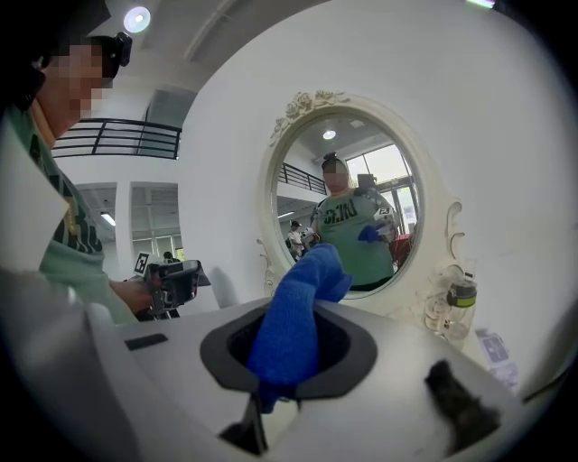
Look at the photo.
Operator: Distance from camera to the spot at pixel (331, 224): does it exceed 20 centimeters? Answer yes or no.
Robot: Yes
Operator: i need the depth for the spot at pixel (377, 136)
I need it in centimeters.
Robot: That's 27.8 centimeters.
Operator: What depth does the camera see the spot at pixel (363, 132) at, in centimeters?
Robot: Maybe 29.9 centimeters.
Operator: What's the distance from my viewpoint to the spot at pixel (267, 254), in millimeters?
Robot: About 504 millimeters.
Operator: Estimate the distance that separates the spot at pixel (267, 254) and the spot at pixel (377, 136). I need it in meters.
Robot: They're about 0.508 meters apart.
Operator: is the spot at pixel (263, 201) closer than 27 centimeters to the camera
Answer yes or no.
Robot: No
